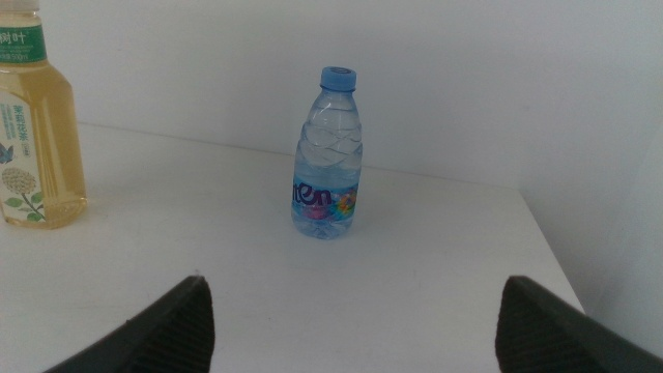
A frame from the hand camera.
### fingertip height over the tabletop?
7.2 in

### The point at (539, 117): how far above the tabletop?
4.3 in

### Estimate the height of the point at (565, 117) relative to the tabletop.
4.5 in

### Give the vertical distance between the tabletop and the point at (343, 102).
5.7 in

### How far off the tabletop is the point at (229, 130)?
0.7 in

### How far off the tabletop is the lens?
10.3 in

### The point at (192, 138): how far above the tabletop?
0.0 in

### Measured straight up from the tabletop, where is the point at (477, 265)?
0.0 in

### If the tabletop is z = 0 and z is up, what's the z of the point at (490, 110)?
4.3 in

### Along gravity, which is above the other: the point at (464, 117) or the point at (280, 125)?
The point at (464, 117)

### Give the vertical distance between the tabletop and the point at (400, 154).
1.1 in

